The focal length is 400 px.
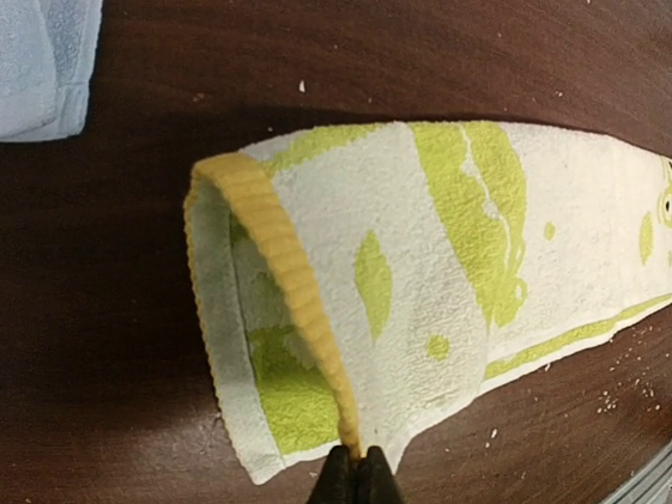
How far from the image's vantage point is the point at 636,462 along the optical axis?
27.2 cm

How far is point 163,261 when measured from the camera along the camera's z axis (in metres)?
0.128

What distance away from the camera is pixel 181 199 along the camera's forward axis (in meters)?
0.129

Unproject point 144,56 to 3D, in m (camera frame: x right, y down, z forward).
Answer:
(-0.069, -0.069, 0.121)

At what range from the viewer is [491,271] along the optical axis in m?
0.170

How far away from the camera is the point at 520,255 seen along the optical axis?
0.182 m

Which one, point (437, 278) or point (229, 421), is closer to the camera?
point (229, 421)

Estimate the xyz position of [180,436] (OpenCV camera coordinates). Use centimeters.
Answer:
(-5.8, 6.7, 13.0)

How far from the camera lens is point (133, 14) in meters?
0.118

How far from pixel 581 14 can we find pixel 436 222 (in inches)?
8.47

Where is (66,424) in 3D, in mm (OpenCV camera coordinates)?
(-97, 61, 114)

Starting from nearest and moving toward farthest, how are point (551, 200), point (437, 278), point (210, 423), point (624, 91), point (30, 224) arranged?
point (30, 224)
point (210, 423)
point (437, 278)
point (551, 200)
point (624, 91)

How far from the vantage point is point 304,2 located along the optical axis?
0.468 feet

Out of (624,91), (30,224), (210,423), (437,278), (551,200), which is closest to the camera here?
(30,224)

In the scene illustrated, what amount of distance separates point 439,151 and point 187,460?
15.8 cm

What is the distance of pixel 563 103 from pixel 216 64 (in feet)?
0.638

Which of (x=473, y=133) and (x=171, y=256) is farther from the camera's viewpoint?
(x=473, y=133)

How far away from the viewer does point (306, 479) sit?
149mm

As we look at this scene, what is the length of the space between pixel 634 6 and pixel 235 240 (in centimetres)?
40.5

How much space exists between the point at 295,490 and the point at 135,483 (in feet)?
0.212

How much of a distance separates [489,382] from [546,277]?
0.063 m

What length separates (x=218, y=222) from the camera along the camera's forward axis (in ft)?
0.423

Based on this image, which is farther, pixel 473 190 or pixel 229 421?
pixel 473 190
